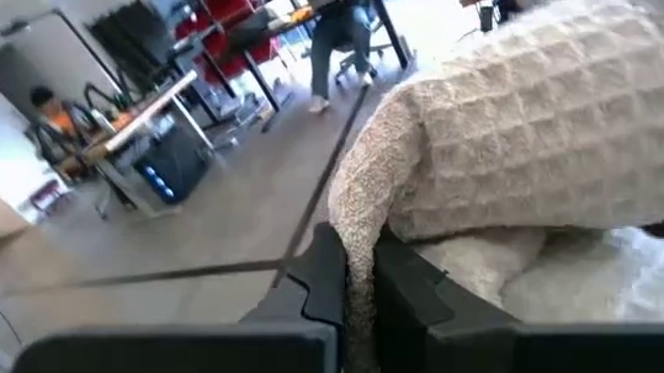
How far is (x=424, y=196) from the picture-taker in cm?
9.8

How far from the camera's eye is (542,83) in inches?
3.47

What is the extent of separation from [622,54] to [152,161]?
137.45 inches

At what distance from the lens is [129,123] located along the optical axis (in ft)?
9.598

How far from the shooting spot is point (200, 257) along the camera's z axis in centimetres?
253.4

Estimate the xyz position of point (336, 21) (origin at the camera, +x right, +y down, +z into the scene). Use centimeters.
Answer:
(3.6, -125.9, 301.6)

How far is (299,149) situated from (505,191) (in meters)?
2.952

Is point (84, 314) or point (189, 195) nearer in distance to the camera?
point (84, 314)

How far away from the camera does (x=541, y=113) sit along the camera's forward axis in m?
0.088

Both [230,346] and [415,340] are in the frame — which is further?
[415,340]

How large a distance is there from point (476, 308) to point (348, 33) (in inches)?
126.22

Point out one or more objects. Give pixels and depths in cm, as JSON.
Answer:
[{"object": "microfiber cloth", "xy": [538, 138], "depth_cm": 8.9}]

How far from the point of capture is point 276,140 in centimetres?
336.4

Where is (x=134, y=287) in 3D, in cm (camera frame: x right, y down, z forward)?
(-133.1, 68.2, 264.8)

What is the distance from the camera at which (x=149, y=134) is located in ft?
10.794

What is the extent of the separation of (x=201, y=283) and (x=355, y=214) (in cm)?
239.6

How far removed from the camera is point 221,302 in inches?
81.73

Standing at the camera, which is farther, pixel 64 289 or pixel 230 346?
pixel 64 289
